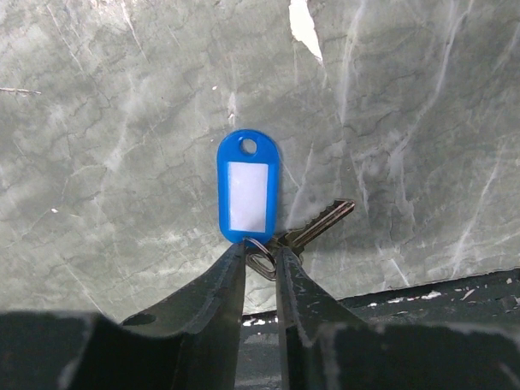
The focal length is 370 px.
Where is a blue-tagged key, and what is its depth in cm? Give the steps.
Pixel: (248, 154)
Opposite edges: (218, 186), (278, 186)
Span in pixels = 278 - 218 = 60 px
Real span ~ 2.3 cm
Distance from the camera = focal length * real span / span in pixels = 370 * 2.3 / 60 = 14.2 cm
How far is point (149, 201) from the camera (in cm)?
14.9
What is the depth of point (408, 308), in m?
0.17
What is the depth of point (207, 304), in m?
0.09
